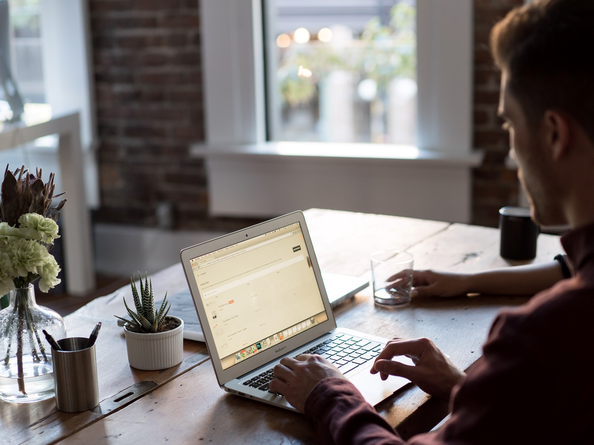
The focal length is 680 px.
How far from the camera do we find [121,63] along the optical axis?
11.8 feet

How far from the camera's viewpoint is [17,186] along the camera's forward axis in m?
1.12

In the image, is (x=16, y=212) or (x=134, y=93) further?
(x=134, y=93)

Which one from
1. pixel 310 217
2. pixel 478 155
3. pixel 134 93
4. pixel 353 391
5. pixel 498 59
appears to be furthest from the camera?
pixel 134 93

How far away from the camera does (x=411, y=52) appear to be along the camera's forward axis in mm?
3172

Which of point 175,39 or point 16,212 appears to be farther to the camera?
point 175,39

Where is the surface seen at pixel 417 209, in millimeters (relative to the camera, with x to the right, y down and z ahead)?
(560, -60, 3175)

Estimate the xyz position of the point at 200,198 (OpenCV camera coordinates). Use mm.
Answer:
(-510, -127, 3644)

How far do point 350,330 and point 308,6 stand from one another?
233 cm

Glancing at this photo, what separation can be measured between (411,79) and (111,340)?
227 cm

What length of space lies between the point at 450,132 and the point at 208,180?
4.20ft

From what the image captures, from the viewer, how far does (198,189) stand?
3.64m

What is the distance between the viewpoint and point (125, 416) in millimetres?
1076

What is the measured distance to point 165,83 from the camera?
11.6 feet

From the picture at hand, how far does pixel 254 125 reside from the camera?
134 inches

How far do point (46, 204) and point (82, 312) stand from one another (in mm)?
438

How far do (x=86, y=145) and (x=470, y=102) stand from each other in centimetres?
201

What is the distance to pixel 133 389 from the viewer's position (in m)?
1.16

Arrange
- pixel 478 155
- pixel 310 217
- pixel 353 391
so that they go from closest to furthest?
pixel 353 391
pixel 310 217
pixel 478 155

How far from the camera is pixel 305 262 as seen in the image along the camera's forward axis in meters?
1.34

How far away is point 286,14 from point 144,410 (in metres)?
2.65

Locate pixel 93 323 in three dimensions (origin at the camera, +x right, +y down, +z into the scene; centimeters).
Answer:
(-43, 21, 144)

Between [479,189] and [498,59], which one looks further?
[479,189]
